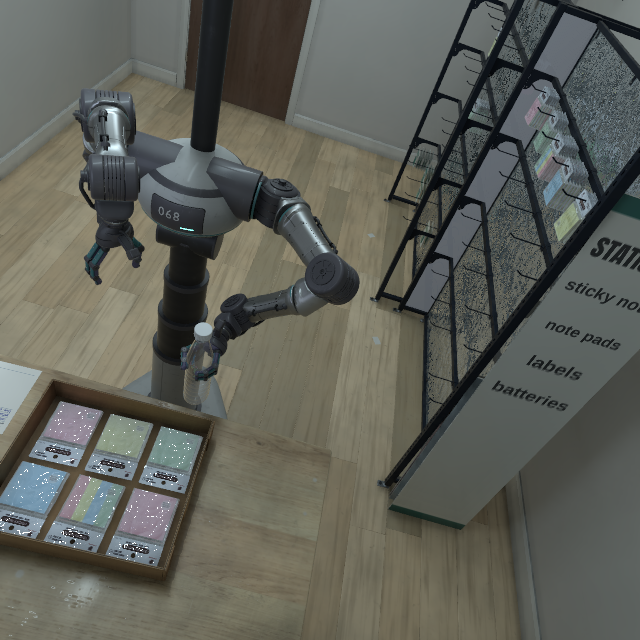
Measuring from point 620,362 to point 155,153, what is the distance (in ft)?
4.134

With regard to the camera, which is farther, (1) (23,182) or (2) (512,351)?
(1) (23,182)

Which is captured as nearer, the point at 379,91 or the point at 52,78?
the point at 52,78

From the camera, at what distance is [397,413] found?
2317 millimetres

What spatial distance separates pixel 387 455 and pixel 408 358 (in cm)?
58.0

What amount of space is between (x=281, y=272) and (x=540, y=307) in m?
1.662

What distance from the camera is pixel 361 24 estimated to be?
3375 millimetres

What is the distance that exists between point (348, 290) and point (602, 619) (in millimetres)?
1296

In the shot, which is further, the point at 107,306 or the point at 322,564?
the point at 107,306

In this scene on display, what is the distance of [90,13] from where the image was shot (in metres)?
3.055

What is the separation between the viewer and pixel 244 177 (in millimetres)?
1056

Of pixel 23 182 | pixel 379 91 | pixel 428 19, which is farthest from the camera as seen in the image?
pixel 379 91

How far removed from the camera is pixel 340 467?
2059mm

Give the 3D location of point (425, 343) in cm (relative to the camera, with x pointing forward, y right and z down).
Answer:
(258.8, 53.0, 11.8)

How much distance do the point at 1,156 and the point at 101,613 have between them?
2.603 m

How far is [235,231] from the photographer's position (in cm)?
288.8

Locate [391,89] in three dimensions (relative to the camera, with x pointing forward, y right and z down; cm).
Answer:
(362.6, 50.3, -162.1)

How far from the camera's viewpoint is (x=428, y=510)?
76.93 inches

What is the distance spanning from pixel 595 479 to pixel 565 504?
0.171 m

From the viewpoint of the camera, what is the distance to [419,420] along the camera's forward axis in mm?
2323

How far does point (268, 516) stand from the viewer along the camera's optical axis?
0.953 meters

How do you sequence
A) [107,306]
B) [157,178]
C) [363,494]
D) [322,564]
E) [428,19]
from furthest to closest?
1. [428,19]
2. [107,306]
3. [363,494]
4. [322,564]
5. [157,178]

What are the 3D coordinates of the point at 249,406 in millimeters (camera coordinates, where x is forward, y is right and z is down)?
(2142, -293, 359)
